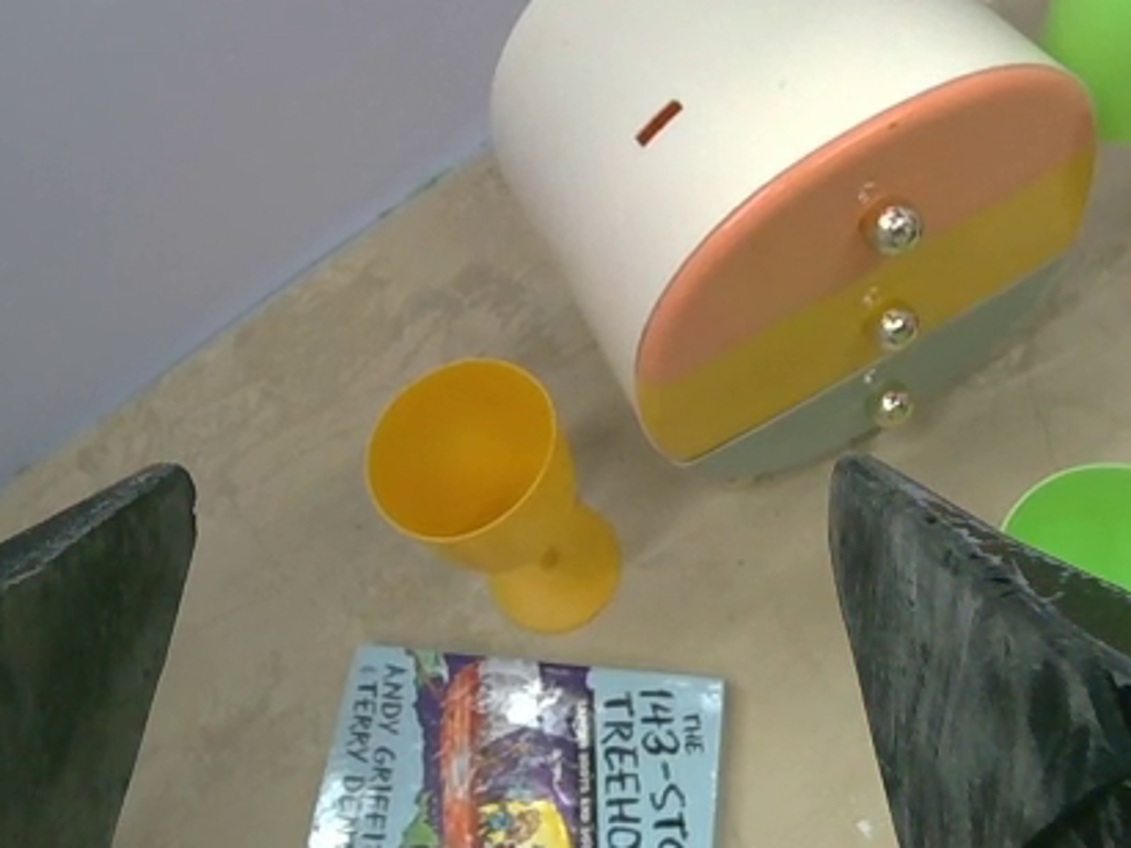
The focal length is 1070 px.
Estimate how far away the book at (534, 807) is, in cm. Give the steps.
True size ≈ 19.8 cm
Endpoints: (319, 787), (714, 824)
Apparent size = √((714 - 319)² + (824 - 787)²) = 397 px
Distance = focal length · true size / apparent size = 1070 · 19.8 / 397 = 53.4 cm
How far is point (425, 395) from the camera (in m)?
0.484
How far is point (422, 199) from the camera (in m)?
0.754
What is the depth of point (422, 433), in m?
0.492
